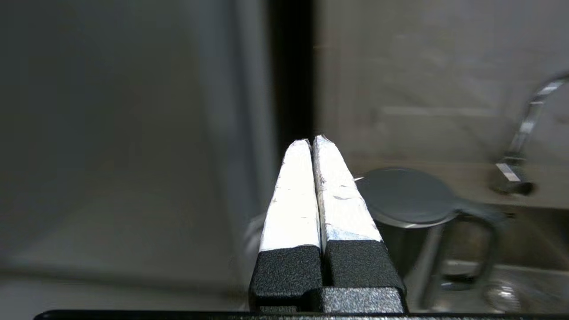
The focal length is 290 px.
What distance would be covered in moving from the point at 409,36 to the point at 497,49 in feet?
0.62

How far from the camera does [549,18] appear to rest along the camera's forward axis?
23.19 inches

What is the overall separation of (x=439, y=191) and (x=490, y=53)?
0.45 metres

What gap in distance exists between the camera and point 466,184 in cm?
75.8

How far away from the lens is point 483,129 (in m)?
0.72

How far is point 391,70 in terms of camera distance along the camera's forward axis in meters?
0.69

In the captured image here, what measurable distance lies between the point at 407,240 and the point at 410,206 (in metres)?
0.04

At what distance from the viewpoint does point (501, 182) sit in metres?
0.71

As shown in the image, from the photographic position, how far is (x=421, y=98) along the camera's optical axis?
2.343 ft

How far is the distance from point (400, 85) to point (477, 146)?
265 millimetres

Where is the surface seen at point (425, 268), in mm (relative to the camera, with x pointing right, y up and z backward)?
(179, -134, -371)

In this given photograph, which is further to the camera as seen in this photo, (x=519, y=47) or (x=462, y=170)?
(x=462, y=170)

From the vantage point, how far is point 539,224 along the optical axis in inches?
28.21

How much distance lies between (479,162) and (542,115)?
0.17 m

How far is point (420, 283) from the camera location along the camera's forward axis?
386mm

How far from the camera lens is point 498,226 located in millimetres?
346

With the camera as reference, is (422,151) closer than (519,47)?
No

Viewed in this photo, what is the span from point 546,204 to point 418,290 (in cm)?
54.4

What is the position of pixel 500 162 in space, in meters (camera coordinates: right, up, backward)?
(0.530, 0.004, -0.709)

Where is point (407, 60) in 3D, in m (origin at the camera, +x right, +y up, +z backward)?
(0.286, 0.244, -0.675)
